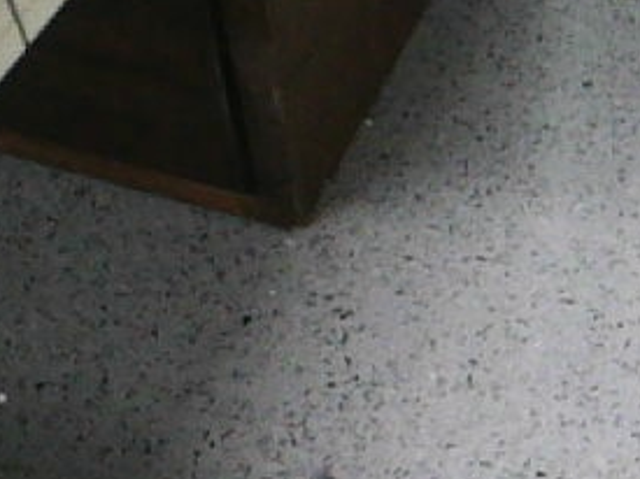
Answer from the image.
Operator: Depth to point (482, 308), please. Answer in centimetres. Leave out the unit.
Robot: 30.8
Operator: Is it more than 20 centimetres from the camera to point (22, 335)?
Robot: Yes
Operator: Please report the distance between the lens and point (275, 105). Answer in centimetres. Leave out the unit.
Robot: 29.1
